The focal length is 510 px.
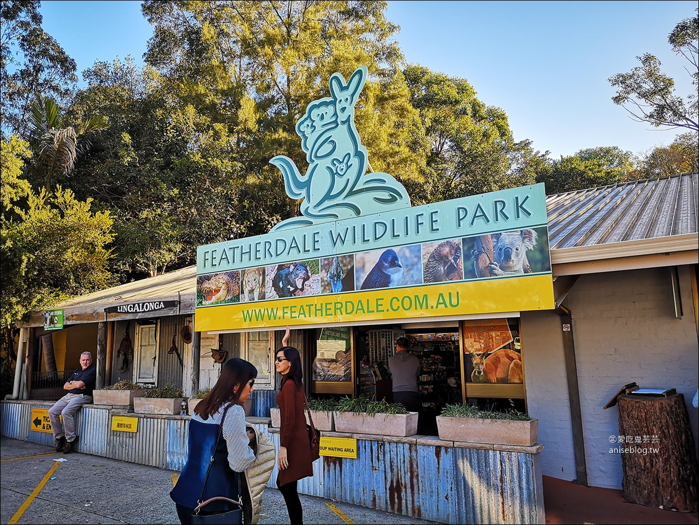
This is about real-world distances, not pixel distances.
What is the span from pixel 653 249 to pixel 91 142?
66.7 ft

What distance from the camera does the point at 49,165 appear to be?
17.0 m

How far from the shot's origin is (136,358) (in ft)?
40.2

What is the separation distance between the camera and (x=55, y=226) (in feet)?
39.7

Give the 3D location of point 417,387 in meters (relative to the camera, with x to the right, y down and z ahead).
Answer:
(1.04, 1.90, 7.72)

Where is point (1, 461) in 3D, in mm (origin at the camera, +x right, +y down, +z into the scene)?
(-6087, 3476, 8844)

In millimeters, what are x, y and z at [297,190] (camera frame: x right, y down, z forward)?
(-791, -1105, 7754)

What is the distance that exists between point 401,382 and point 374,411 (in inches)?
47.9

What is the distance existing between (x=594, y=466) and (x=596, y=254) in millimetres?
3003

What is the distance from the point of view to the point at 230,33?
22.0m

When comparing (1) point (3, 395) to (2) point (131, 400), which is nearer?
(2) point (131, 400)

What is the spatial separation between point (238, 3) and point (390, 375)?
1935 cm

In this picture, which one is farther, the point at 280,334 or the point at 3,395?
the point at 3,395

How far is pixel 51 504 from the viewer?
6.31m

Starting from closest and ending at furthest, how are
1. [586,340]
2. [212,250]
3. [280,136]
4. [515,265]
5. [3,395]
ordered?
[515,265], [586,340], [212,250], [3,395], [280,136]

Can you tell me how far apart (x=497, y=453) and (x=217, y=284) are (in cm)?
478

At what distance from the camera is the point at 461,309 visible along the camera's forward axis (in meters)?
5.50

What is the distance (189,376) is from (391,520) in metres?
6.66

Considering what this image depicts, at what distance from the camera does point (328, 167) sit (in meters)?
7.43

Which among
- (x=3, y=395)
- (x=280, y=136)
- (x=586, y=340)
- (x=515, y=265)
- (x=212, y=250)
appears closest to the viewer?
(x=515, y=265)

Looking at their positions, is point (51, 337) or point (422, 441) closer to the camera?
point (422, 441)

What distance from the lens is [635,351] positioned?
20.5ft

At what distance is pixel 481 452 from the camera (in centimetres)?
539
